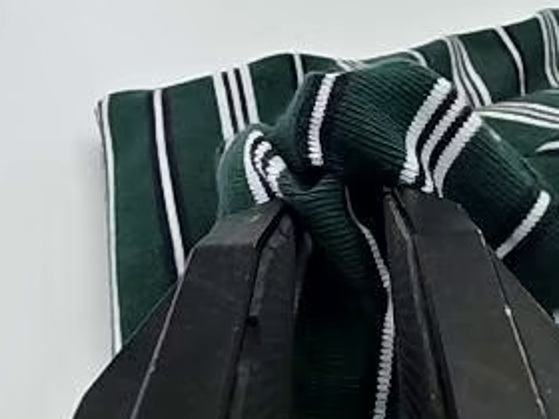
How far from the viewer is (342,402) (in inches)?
3.98

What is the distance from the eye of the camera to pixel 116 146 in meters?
0.181

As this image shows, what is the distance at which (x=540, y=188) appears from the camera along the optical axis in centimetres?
9.3

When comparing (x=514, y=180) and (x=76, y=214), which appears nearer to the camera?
(x=514, y=180)

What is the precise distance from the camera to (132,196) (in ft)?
0.566

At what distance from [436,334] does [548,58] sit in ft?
0.665

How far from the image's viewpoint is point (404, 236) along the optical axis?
81 millimetres

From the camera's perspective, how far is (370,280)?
0.321ft

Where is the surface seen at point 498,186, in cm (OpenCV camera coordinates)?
(3.3, -0.4, 9.1)

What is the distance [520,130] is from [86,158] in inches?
4.92

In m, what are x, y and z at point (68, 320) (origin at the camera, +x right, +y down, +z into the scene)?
(-0.054, 0.028, 0.158)

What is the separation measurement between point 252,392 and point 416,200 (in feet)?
0.131

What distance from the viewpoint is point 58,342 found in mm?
155

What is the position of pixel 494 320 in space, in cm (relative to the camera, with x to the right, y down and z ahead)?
(2.3, 1.2, 6.4)

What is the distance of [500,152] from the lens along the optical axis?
9.1 cm

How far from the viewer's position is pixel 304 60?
197 mm

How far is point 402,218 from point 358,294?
0.065ft

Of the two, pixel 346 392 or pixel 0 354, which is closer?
pixel 346 392

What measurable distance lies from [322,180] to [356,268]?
1.5 cm

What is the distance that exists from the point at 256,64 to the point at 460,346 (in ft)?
0.481
